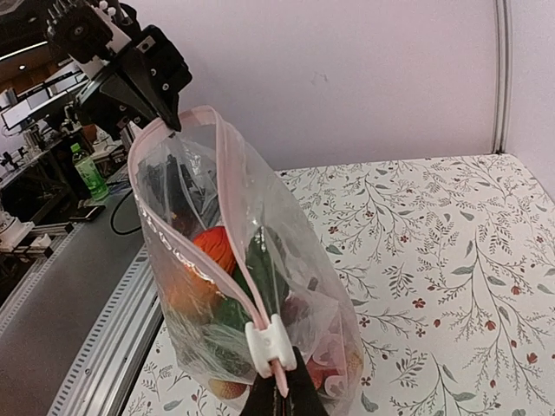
the point at column 57, row 156 range from camera: 2.97m.
nearer item, the point at column 75, row 187 vs the white slider located at column 271, row 346: The white slider located at column 271, row 346.
the point at column 501, row 392 depth from viewpoint: 0.22m.
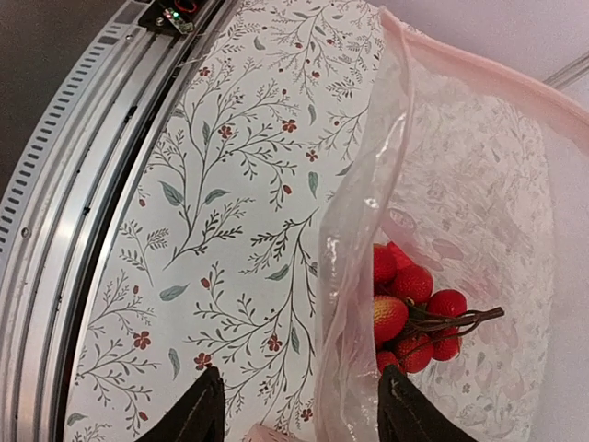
the metal rail located at column 83, row 184 range from camera: 0.28m.
nearer item, the point at column 300, row 128 vs the point at column 102, row 158: The point at column 102, row 158.
the point at column 73, row 66 depth from viewpoint: 0.30m.
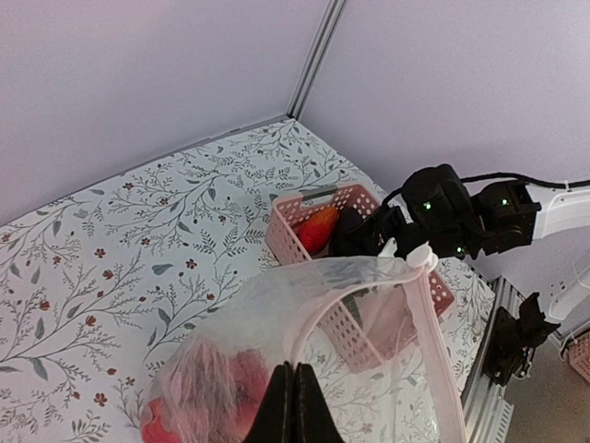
the point at column 383, row 233 range from camera: 0.43m.
nearer item, the point at column 139, row 41 vs the point at column 373, row 204: The point at column 139, row 41.
the point at column 156, row 103 depth from viewpoint: 0.50m.
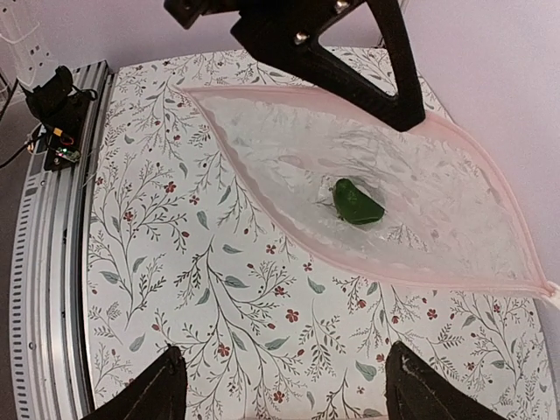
the point at column 374, row 374 range from camera: 0.33m.
nearer item, the point at column 421, row 318 vs the point at column 360, row 39: The point at column 421, row 318.
the point at column 180, row 282 depth from viewpoint: 0.36m.
